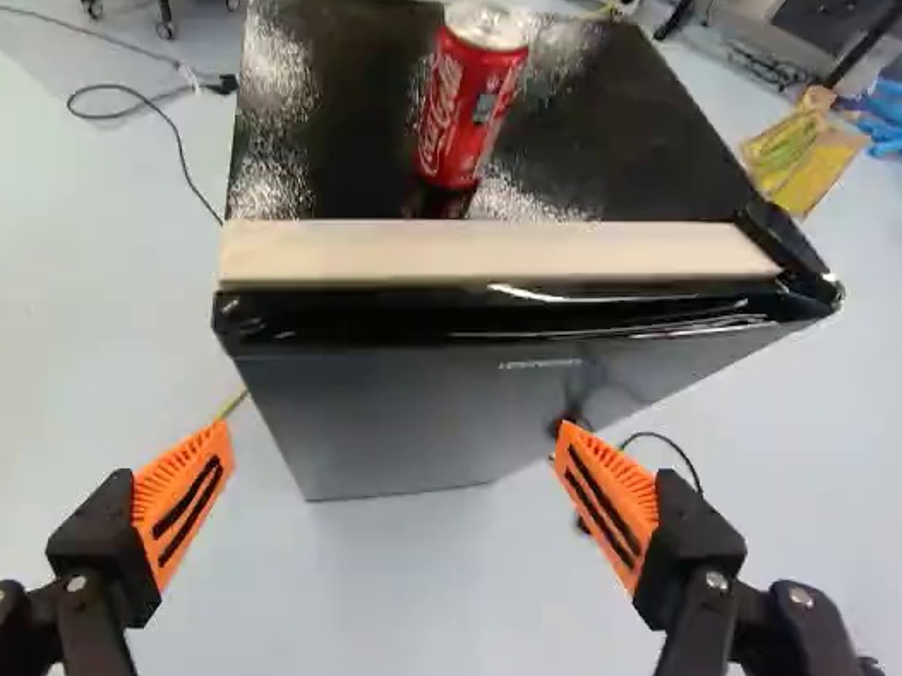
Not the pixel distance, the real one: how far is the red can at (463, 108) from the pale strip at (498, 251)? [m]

Roughly 0.101 metres.

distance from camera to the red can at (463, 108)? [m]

Roughly 0.278 metres.

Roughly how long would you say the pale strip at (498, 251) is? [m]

Roughly 0.433 metres.

